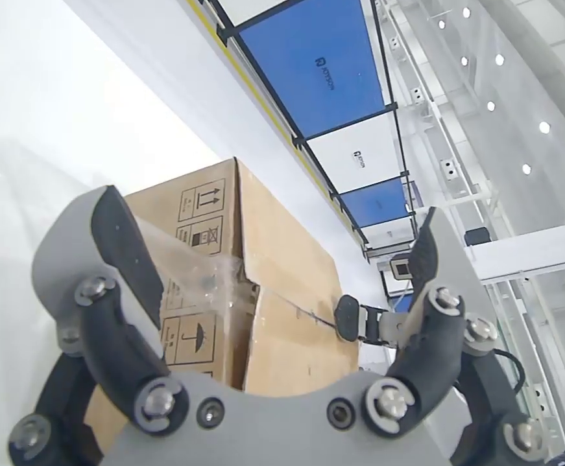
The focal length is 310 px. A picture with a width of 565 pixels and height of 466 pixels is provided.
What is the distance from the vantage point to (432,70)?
8.247 meters

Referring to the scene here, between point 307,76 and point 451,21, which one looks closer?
point 307,76

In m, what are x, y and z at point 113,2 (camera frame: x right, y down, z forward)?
(-0.772, -1.045, 1.239)

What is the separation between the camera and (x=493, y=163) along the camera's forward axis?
781.6 centimetres

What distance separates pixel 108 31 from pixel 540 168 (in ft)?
31.796

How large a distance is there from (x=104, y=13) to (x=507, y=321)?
9614 mm

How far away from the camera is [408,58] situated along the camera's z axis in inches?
316.85

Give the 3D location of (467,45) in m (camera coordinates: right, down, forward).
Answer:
(5.197, -5.224, 7.988)

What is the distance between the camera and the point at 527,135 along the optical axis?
7.458 metres

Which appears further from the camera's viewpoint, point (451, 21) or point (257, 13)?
point (451, 21)

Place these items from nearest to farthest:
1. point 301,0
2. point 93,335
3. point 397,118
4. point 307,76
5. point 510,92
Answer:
1. point 93,335
2. point 301,0
3. point 307,76
4. point 397,118
5. point 510,92

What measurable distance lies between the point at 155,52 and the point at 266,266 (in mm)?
1646

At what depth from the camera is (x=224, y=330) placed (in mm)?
226

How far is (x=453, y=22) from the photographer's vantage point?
8.135 meters

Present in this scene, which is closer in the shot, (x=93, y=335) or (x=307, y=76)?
(x=93, y=335)

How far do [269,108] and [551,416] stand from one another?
30.057 ft

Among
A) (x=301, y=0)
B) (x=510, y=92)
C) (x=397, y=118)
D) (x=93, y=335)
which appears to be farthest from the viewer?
(x=510, y=92)

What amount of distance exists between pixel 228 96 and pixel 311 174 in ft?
6.224

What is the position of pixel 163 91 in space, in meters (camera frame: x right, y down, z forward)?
(-0.609, -0.722, 1.481)

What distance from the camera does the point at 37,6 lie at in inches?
11.12

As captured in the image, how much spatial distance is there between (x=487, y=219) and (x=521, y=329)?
2.800 meters

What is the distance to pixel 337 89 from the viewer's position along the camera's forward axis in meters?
2.813

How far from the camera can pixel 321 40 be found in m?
2.336
